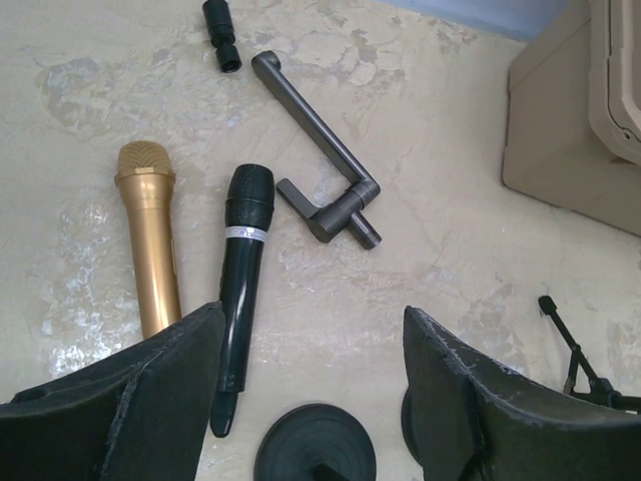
| camera-to-spot at (569, 348) distance (metres) | 0.494 |
| range to the spot at (357, 104) (metres) | 0.497 |
| the spot at (357, 454) depth from viewpoint (metres) | 0.380 |
